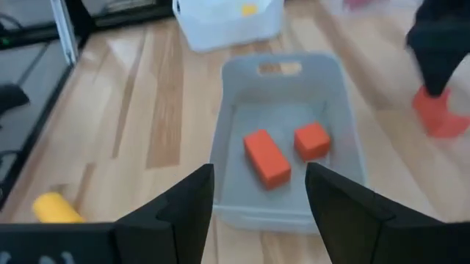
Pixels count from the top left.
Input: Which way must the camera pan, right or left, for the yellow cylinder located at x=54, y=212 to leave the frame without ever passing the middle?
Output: Right
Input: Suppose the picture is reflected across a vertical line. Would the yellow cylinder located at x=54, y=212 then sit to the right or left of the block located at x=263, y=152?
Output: Right
